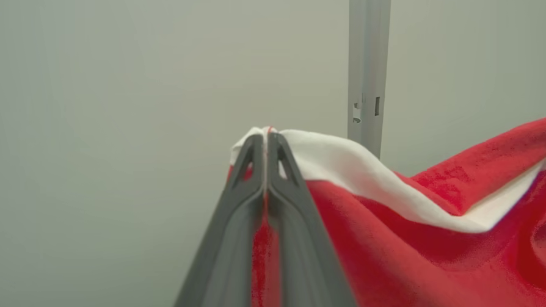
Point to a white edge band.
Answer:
(440, 216)

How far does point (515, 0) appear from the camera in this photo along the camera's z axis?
526mm

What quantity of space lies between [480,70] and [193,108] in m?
0.529

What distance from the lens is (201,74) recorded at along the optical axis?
39.0 centimetres

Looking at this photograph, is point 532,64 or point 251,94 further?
point 532,64

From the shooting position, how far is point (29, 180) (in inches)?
14.48

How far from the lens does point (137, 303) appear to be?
508 millimetres

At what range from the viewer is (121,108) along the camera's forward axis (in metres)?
0.372

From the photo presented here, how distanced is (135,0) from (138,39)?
4.6 centimetres

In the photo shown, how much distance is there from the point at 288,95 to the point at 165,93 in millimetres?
178

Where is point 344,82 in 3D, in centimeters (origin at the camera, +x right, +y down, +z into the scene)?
(11.2, -11.3, 47.2)

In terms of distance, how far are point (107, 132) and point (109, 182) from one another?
76mm

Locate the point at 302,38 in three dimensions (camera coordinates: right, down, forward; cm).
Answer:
(4.2, -16.6, 41.8)

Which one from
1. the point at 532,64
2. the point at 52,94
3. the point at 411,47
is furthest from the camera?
the point at 532,64

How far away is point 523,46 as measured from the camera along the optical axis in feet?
1.892

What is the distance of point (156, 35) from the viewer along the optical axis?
0.351 meters

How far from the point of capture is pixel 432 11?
0.476 metres

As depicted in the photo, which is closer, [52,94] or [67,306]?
[52,94]
